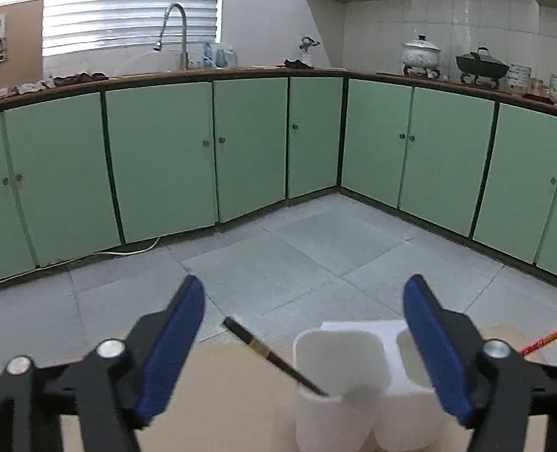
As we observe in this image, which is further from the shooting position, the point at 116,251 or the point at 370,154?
the point at 370,154

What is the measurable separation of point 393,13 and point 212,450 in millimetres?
2563

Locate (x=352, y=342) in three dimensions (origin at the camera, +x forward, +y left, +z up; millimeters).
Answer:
(265, -58, -96)

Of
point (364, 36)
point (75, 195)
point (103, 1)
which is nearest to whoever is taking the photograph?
point (75, 195)

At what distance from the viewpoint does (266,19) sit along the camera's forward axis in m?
1.98

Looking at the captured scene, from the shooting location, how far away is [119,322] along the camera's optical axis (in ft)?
3.58

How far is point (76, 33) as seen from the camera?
136.4 cm

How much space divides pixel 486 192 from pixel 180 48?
1804 millimetres

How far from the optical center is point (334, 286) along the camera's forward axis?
1.32 m

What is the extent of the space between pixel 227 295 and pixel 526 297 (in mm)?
1221

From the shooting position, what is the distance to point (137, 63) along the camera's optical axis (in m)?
1.63

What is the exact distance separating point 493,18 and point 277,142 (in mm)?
1490

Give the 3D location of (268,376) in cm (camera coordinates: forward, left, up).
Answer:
(36.2, 1.3, -16.9)

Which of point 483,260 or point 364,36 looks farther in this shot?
point 364,36

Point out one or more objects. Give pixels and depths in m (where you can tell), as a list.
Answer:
- brown table [223,433]: 0.292 m
- black chopstick [275,359]
- white holder [337,412]: 0.212 m

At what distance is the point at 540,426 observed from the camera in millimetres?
246

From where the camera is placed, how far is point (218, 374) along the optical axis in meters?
0.36

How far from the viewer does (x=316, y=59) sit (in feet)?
7.68
